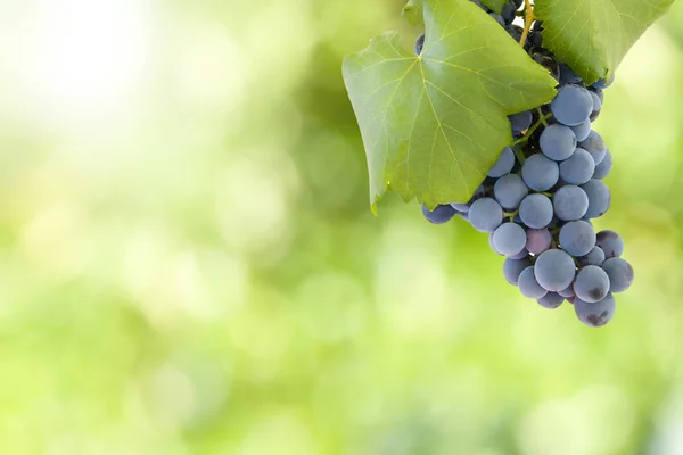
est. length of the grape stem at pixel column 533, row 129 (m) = 0.019
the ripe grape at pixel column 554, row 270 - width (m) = 0.016
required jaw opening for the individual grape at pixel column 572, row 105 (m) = 0.015
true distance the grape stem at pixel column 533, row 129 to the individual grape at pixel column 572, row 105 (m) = 0.019
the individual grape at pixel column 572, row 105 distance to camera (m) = 0.360
